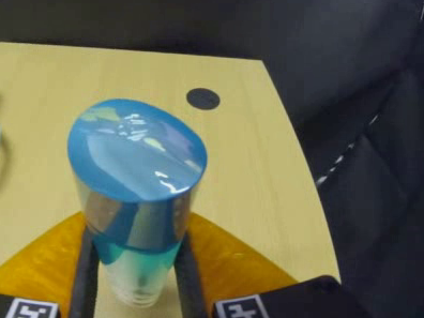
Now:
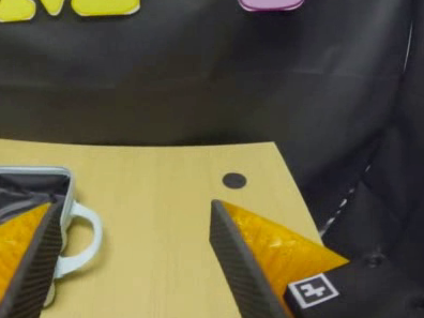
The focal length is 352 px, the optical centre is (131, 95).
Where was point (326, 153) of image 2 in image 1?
[329, 85]
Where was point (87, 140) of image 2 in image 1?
[28, 37]
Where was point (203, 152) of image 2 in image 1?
[168, 60]
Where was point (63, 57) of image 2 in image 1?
out of view
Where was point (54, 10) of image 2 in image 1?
out of view
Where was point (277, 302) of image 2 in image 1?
on the gripper
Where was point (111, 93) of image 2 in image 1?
out of view
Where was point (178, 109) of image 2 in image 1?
[138, 0]
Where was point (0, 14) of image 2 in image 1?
out of view
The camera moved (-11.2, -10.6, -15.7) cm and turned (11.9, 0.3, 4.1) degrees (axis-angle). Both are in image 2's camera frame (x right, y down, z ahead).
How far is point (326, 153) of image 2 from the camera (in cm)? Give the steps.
Match in image 1: (329, 85)
Lens distortion: too large to triangulate
Depth: about 86.2 cm
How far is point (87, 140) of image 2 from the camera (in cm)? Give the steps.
Match in image 1: (28, 37)
Lens distortion: too large to triangulate
Depth: about 89.9 cm
